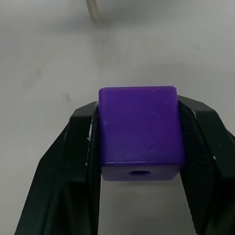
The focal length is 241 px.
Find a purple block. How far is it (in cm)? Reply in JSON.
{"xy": [141, 131], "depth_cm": 7.9}
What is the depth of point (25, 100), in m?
0.135
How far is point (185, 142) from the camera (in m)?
0.077
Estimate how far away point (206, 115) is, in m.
0.074
